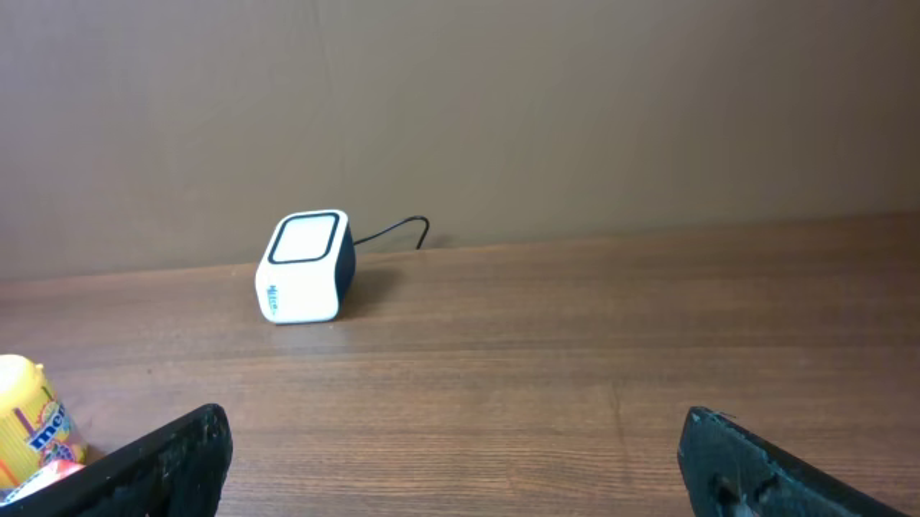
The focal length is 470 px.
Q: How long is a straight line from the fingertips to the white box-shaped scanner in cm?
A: 42 centimetres
